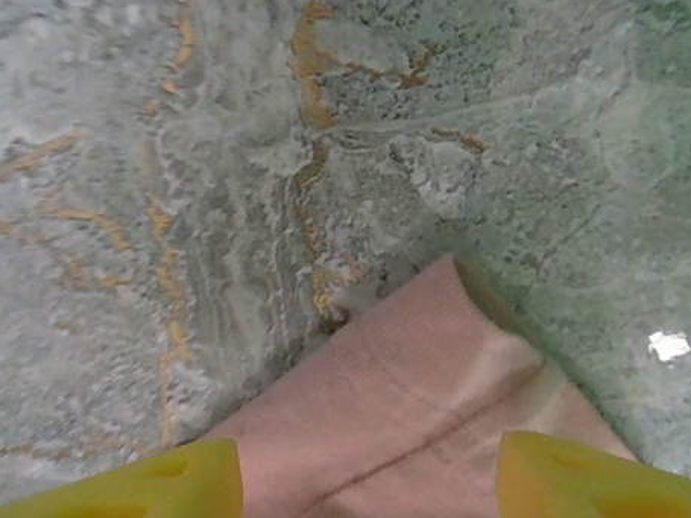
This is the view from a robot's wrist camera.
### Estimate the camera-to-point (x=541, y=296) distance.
9.8 cm or so.

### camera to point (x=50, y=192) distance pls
Depth: 9.8 cm.

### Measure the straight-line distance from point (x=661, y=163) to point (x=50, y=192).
Just about 9.6 cm.

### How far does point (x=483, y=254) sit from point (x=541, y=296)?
Somewhere around 1.3 cm.

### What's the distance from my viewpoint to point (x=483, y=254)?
That's 9.5 cm.

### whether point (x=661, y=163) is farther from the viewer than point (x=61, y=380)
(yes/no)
No.

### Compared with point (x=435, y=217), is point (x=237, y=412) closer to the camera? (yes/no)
No.

